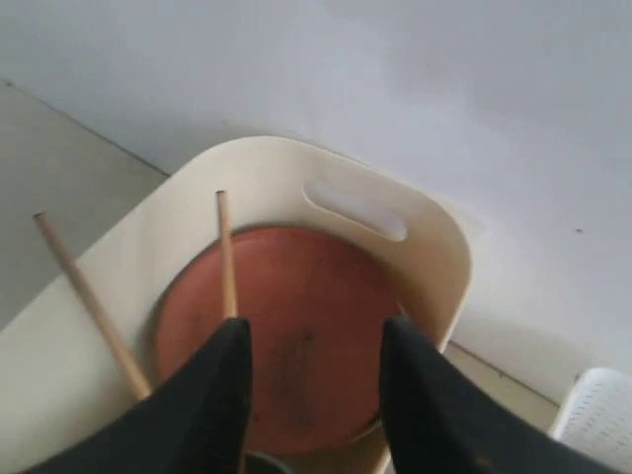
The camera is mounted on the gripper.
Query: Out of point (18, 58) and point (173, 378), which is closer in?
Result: point (173, 378)
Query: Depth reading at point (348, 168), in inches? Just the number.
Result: 11.1
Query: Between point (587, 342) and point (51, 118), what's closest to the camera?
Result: point (587, 342)
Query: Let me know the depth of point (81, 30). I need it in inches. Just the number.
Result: 15.1
